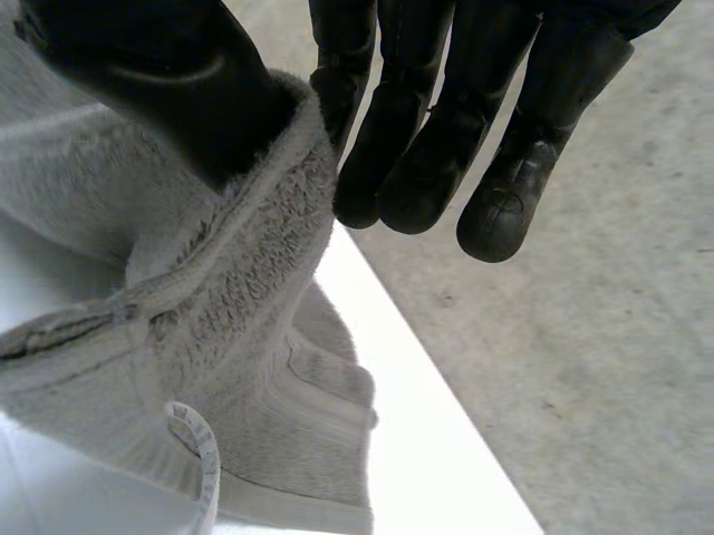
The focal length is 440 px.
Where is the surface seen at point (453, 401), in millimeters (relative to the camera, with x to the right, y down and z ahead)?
(148, 204, 648)

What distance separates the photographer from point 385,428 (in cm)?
50.0

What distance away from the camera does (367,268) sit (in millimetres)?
714

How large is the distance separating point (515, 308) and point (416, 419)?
0.213 metres

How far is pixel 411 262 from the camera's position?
0.695 m

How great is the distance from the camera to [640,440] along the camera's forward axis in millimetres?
553

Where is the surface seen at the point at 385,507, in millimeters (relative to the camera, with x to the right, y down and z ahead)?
(32, 242, 433)

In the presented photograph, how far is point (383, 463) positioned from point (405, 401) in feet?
0.351

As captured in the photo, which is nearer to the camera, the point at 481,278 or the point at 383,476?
the point at 383,476

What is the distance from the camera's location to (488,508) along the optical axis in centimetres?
55.0

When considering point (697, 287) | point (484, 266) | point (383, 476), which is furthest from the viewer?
point (484, 266)

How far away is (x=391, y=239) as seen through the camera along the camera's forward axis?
2.329 ft

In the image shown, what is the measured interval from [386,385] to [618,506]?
345 millimetres

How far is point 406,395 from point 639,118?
459 mm

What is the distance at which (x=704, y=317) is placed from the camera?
52.1 centimetres

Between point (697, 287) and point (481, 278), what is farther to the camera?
point (481, 278)

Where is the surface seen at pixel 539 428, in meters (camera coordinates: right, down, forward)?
(0.260, 0.230, 0.610)

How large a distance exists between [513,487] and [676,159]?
0.487 m

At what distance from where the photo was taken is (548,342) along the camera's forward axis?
603mm

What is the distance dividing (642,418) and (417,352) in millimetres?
297

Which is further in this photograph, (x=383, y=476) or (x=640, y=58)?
(x=640, y=58)

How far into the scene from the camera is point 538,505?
0.613m

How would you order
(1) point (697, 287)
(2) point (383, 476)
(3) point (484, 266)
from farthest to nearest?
(3) point (484, 266), (1) point (697, 287), (2) point (383, 476)
